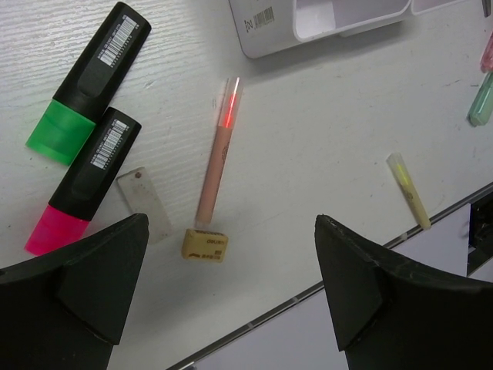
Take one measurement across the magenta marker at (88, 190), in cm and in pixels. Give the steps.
Real size ≈ 2.6 cm
Opposite edges: (65, 176), (102, 198)
Size in the image = √((102 − 65)² + (198 − 176)²) = 43 px
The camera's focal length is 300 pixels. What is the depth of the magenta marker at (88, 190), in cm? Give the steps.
Distance from the camera = focal length × real size ÷ size in the image = 300 × 2.6 ÷ 43 = 18.1 cm
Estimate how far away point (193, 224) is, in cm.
24.2
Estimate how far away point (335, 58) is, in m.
0.268
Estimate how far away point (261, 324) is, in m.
0.294
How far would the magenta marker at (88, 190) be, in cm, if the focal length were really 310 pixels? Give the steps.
Distance from the camera = focal length × real size ÷ size in the image = 310 × 2.6 ÷ 43 = 18.7 cm
